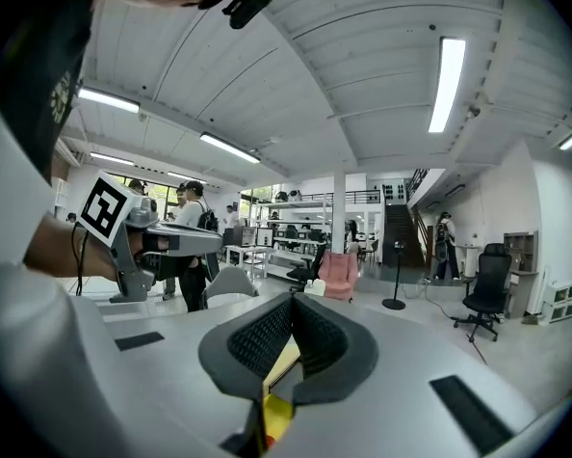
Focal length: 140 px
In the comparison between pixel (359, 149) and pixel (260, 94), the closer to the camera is pixel (260, 94).
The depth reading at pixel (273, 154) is 3.11 metres.
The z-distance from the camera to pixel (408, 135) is 1.69 metres.
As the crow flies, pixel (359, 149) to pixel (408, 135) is 0.97 metres.
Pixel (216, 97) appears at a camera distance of 1.48 metres.
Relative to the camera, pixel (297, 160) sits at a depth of 3.29 metres.
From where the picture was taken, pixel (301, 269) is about 2.57 metres away.
